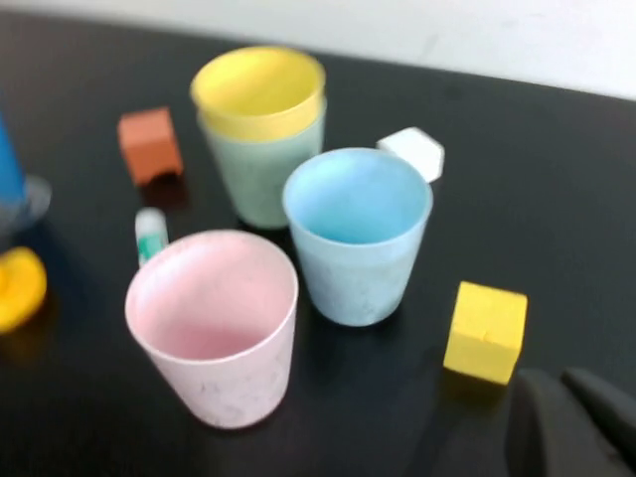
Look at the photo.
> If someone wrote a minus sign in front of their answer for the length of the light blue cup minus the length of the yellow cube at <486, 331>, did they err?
Yes
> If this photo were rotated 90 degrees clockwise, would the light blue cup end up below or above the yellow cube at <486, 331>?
Above
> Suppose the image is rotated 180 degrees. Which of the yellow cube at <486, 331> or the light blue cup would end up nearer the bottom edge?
The light blue cup
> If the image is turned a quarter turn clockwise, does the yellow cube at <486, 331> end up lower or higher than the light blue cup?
Lower
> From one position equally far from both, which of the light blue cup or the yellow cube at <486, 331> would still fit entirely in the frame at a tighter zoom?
The yellow cube
